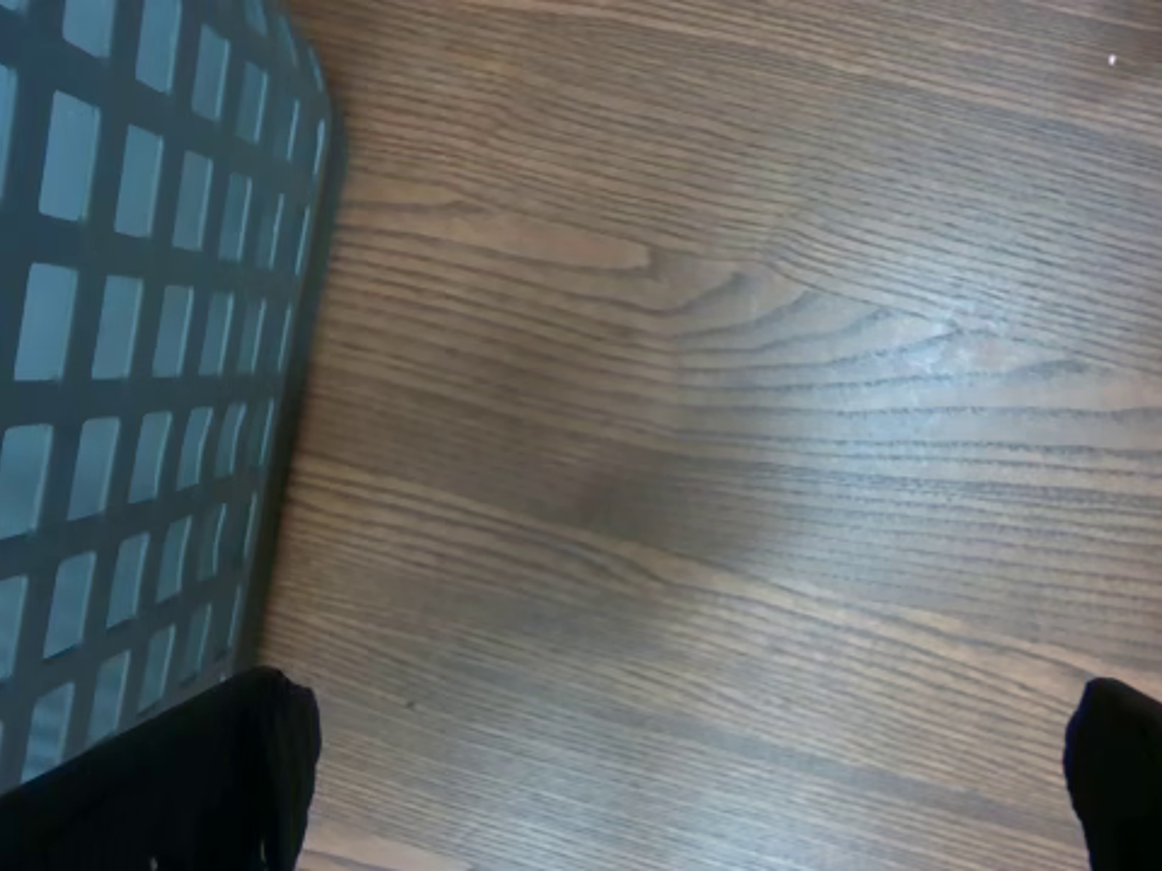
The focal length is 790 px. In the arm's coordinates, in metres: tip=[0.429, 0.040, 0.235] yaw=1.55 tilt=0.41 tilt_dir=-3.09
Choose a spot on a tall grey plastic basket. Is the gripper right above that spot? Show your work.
Tall grey plastic basket: at (127, 136)
Where the gripper would land: (694, 490)
Offset right in the image ≈ -0.139 m
Offset up in the image ≈ 0.102 m
Image right, in the arm's axes = (cos(yaw), sin(yaw)) = (cos(1.55), sin(1.55)) = (0.021, 1.000)
Image up, in the arm's axes = (-sin(yaw), cos(yaw)) = (-1.000, 0.021)
Move = offset right * image right + offset up * image up = -0.139 * (0.021, 1.000) + 0.102 * (-1.000, 0.021) = (-0.105, -0.137) m
Goal = tip + move = (0.429, 0.040) + (-0.105, -0.137) = (0.324, -0.097) m
Distance to move = sqrt((-0.105)^2 + (-0.137)^2) = 0.173 m
Lined up (within 0.02 m)? 0.173 >= 0.02, so no
